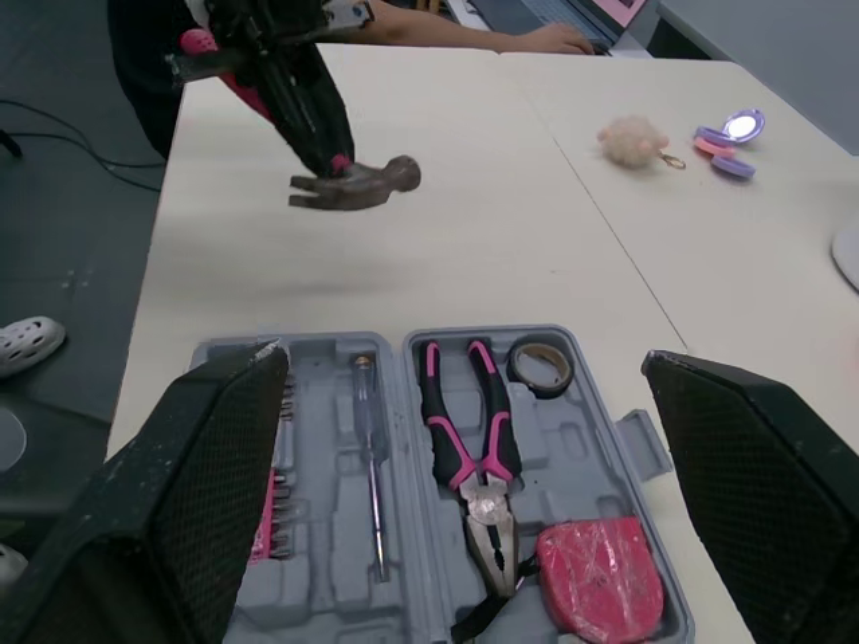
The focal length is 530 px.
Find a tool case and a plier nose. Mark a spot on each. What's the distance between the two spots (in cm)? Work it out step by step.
Tool case: pixel (585, 463), depth ≈ 30.6 cm
Plier nose: pixel (481, 482), depth ≈ 29.1 cm
Difference in the image plane ≈ 6.2 cm
Depth difference = 30.6 - 29.1 = 1.5 cm
Total distance = sqrt(difference in the image plane^2 + depth difference^2) = sqrt(6.2^2 + 1.5^2) = 6.4 cm
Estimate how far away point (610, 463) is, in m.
0.306
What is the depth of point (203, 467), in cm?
6.4
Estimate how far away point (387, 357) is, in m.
0.329
